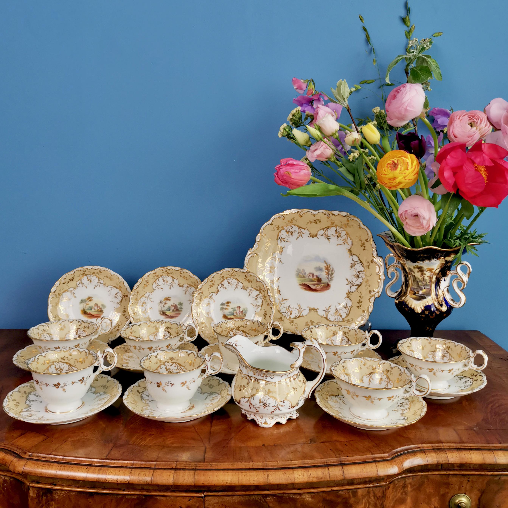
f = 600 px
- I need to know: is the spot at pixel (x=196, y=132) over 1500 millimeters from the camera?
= no
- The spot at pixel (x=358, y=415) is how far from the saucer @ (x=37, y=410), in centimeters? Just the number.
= 38.7
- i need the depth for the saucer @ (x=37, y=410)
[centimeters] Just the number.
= 73.4
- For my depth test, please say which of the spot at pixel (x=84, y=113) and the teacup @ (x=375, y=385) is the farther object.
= spot at pixel (x=84, y=113)
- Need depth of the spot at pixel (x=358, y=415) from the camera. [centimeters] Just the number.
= 71.7
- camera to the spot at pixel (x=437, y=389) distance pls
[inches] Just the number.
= 30.3
